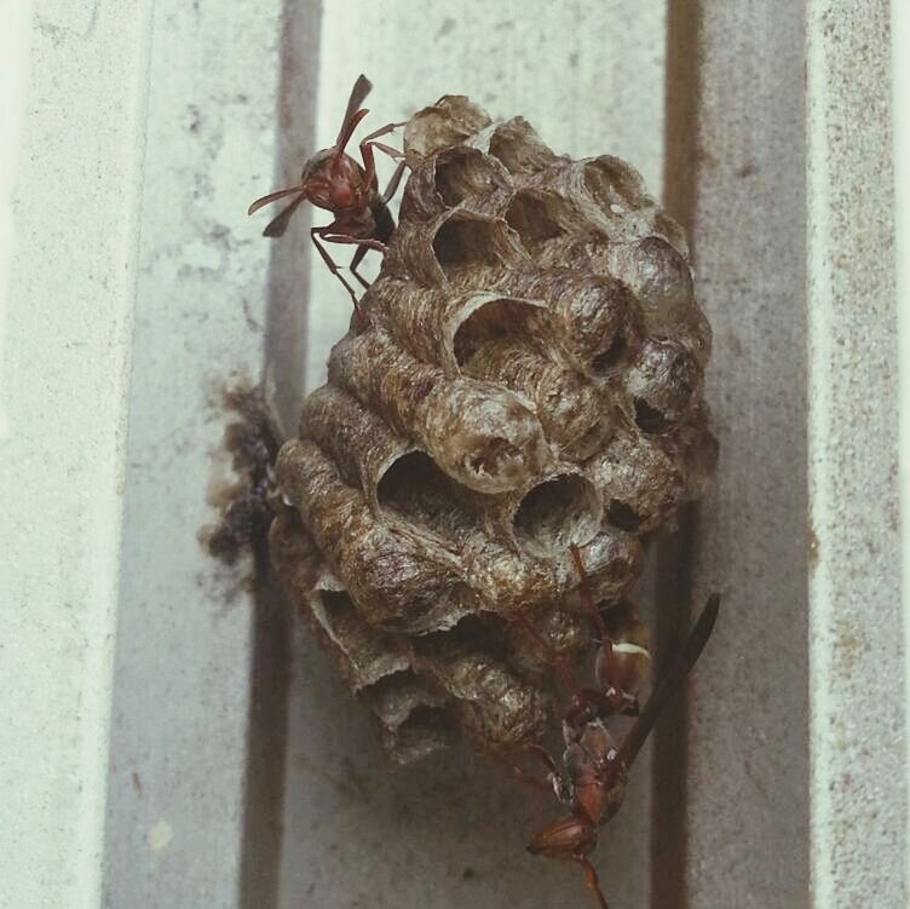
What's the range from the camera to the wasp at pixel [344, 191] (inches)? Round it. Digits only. 6
